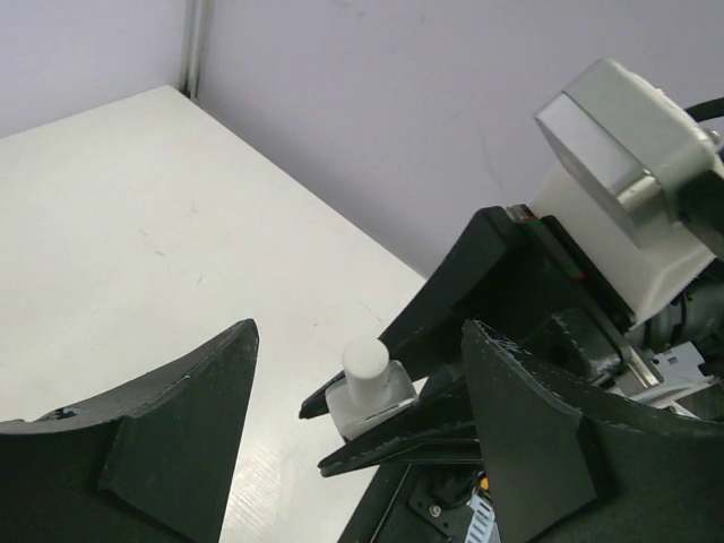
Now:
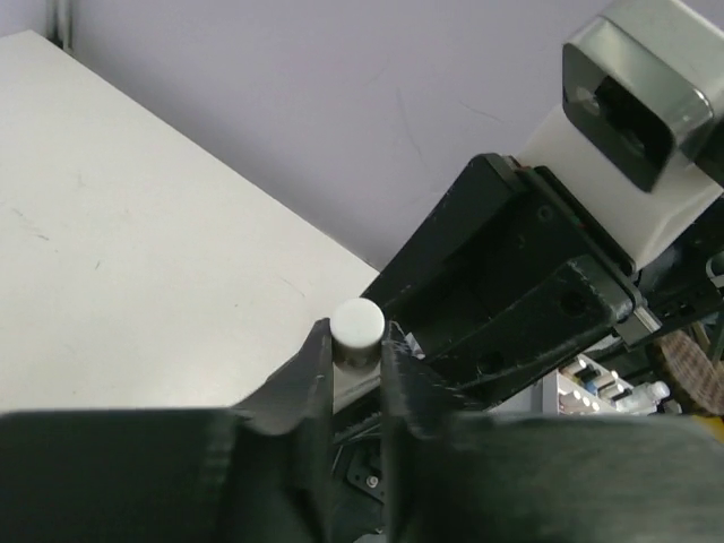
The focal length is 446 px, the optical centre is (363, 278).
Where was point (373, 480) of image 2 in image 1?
[436, 509]
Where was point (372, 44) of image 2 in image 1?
[455, 84]
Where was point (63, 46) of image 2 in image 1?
[191, 97]
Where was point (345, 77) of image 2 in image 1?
[429, 115]
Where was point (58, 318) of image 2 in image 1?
[164, 323]
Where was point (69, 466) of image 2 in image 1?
on the gripper
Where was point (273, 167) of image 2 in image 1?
[359, 199]
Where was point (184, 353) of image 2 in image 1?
[266, 364]
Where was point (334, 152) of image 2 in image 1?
[416, 185]
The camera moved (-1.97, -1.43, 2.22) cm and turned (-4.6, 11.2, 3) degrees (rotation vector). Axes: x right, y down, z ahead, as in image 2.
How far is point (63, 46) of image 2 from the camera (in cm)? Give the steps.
Same point in image 1: (191, 97)
Lens distortion: small
With the camera's turn undone = (191, 97) rotated by (4.6, -11.2, -3) degrees = (59, 44)
Disparity in x = 59 − 63 = -4 px, too small to triangulate
Depth ≈ 74.2 cm
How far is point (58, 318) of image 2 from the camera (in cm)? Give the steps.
Same point in image 1: (164, 323)
Lens distortion: small
With the camera's turn undone = (164, 323) rotated by (4.6, -11.2, -3) degrees = (52, 304)
Disparity in y = 304 − 318 = -14 px
Pixels from centre = 304 − 278 = 26 px
Depth = (focal length × move down − pixels from centre × move ahead) ÷ disparity = (446 × (-1.43) − 26 × 2.22) ÷ (-14) = (-637.78 − 57.72) ÷ (-14) = -695.5 ÷ (-14) = 49.7 cm
